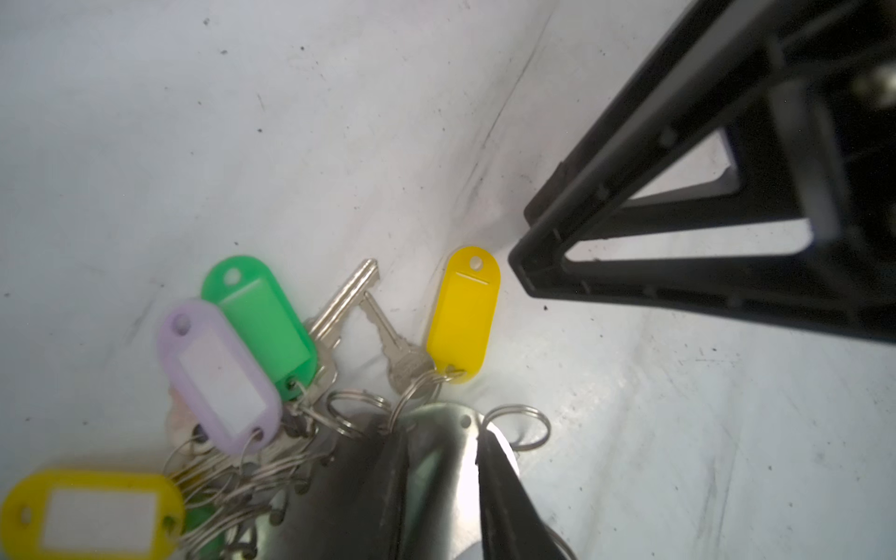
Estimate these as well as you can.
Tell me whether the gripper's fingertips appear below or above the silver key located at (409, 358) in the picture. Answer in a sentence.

In the picture, the gripper's fingertips are below the silver key located at (409, 358).

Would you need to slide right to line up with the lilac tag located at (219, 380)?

No.

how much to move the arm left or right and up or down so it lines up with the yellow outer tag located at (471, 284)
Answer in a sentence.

Jog 1.2 centimeters to the right and 3.0 centimeters up.

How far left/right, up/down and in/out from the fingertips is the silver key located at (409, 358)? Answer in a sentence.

It's 1.1 centimeters to the left, 1.1 centimeters up and 2.7 centimeters forward.

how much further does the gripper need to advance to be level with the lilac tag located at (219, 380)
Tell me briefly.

Close to 1.1 centimeters.

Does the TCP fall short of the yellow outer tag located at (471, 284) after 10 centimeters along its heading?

No.

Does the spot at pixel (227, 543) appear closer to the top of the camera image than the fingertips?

No.

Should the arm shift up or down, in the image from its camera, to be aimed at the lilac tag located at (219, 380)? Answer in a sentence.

The answer is up.

